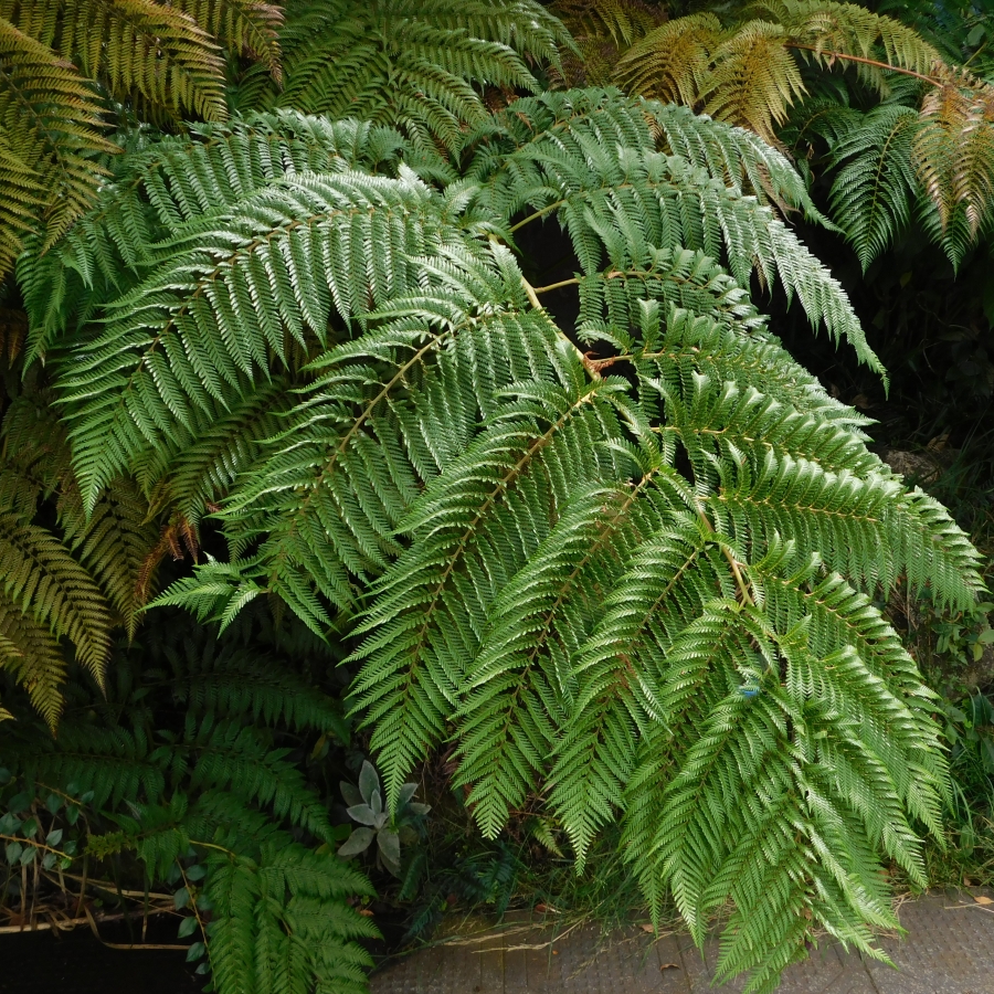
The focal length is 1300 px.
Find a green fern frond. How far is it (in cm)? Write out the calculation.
Location: (876, 180)
Opposite edges: (863, 267), (887, 105)
Apparent size = sqrt((887 - 863)**2 + (267 - 105)**2) = 164 px
Actual size ~ 34.2 cm
Depth = focal length * actual size / apparent size = 1300 * 34.2 / 164 = 271.1 cm
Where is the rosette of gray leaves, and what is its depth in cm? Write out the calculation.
Location: (379, 817)
Opposite edges: (363, 760), (393, 874)
Apparent size = sqrt((393 - 363)**2 + (874 - 760)**2) = 118 px
Actual size ~ 24.6 cm
Depth = focal length * actual size / apparent size = 1300 * 24.6 / 118 = 271.0 cm
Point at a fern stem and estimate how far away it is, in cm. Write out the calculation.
Location: (863, 61)
Opposite edges: (784, 41), (938, 81)
Apparent size = sqrt((938 - 784)**2 + (81 - 41)**2) = 159 px
Actual size ~ 33.6 cm
Depth = focal length * actual size / apparent size = 1300 * 33.6 / 159 = 274.7 cm
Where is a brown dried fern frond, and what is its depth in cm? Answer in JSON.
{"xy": [992, 154], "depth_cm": 259.0}
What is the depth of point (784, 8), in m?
2.873
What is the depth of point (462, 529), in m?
1.874
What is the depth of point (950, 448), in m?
3.481
